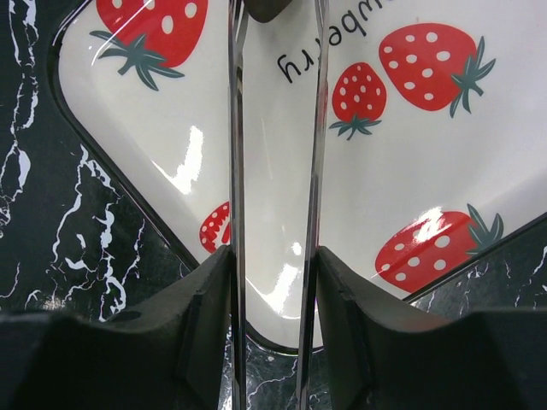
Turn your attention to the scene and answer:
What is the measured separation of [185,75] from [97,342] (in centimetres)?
19.4

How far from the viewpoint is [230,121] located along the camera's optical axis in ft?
0.688

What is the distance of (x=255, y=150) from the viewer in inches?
8.39

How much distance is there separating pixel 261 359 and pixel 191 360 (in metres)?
0.199

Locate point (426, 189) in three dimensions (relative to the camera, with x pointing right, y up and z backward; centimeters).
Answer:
(9.3, 1.2, -20.9)

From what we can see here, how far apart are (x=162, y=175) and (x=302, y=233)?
10.0 cm

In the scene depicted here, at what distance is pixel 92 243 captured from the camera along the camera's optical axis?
0.245 m

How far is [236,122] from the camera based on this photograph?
0.688ft

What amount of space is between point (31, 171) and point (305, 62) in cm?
20.4

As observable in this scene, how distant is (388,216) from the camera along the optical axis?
0.706 ft

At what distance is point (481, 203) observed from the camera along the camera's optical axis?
20.6cm

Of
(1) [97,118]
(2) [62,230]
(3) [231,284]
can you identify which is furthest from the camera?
(2) [62,230]

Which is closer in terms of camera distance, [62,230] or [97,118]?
[97,118]

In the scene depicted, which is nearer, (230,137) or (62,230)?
(230,137)

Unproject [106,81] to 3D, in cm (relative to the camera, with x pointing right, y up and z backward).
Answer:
(-10.7, 8.0, -20.9)

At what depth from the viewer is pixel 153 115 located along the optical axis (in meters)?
0.213

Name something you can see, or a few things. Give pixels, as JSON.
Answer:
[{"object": "dark chocolate", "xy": [267, 9]}]

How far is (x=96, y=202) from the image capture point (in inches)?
9.30
